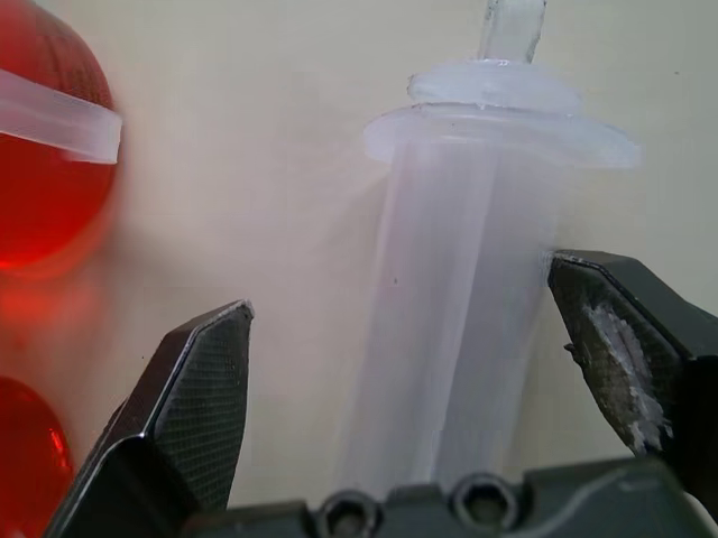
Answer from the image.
Range to pixel (163,367)? -> 2.8 inches
Compute the norm of the vector from pixel (167,365) to pixel (239,370). -> 0.9 inches
From the viewpoint of this shot, is pixel (498,55) under 9.4 inches away? Return a boolean. -> true
Depth check: is pixel (239,370) in front of pixel (167,365) from the camera's point of view? Return a boolean. -> false
Say which is nearer to the lens: pixel (502,242) or pixel (119,279). -> pixel (502,242)
